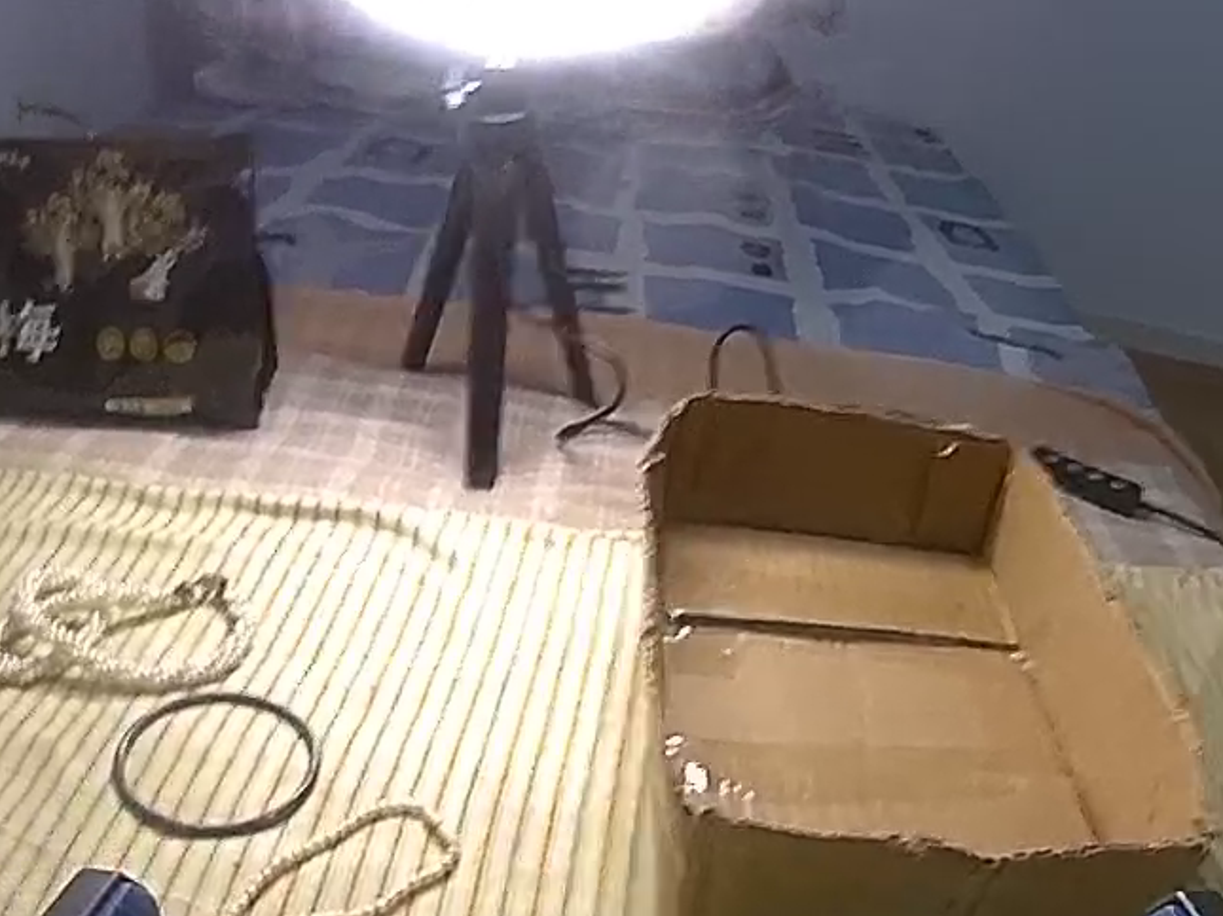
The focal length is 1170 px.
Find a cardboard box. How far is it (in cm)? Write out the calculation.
Position in the image: (916, 732)
Edge pixels: (655, 680), (1165, 680)
Apparent span = 1165 - 655 = 510 px
Real span ~ 18.9 cm
Distance from the camera = focal length * real span / apparent span = 1170 * 18.9 / 510 = 43.4 cm
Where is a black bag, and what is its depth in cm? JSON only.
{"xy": [33, 279], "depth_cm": 52.9}
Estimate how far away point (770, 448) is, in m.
0.527
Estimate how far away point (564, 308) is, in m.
0.622
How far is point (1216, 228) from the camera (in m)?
1.798
